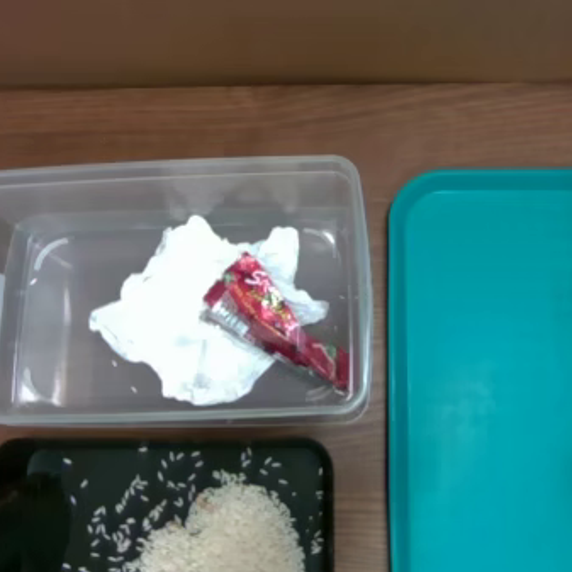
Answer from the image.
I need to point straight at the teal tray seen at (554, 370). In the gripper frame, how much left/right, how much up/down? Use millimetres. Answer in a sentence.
It's 183 millimetres to the right and 179 millimetres down in the gripper's frame.

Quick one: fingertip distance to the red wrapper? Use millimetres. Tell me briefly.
341 millimetres, roughly.

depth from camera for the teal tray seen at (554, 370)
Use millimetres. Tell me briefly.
Maybe 461 millimetres.

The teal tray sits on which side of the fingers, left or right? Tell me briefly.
Hmm, right.

